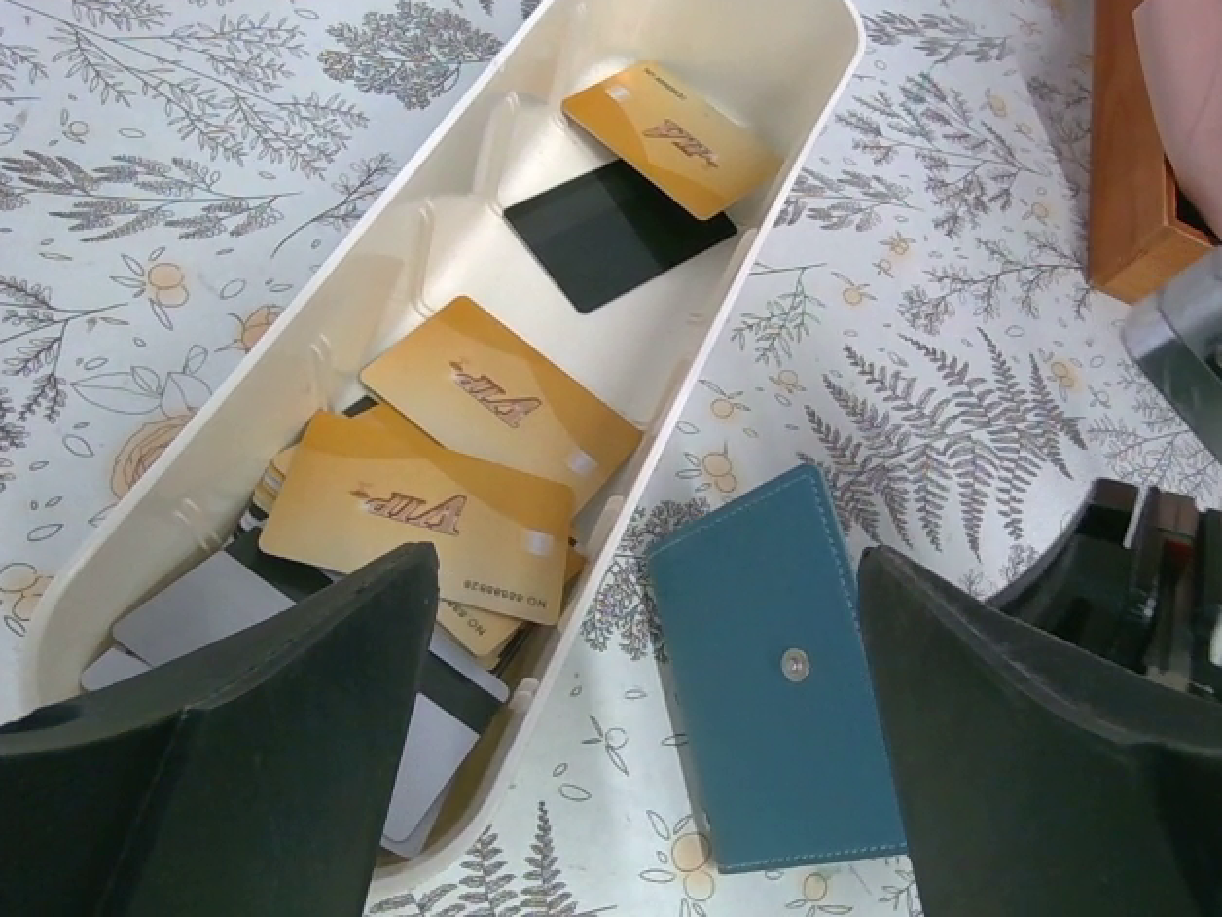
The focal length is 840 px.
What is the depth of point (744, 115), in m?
0.369
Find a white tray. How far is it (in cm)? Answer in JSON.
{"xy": [757, 41], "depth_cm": 34.2}
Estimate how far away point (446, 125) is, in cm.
23.9
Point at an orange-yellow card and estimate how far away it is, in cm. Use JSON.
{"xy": [695, 152], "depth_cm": 34.4}
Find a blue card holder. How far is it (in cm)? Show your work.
Location: (752, 567)
Edge pixels: (738, 500), (806, 863)
Size in pixels = sqrt((806 - 738)**2 + (863 - 500)**2) = 369 px
Actual size ~ 10.1 cm
Distance = focal length * actual size / size in pixels = 840 * 10.1 / 369 = 23.0 cm
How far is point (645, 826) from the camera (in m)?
0.259
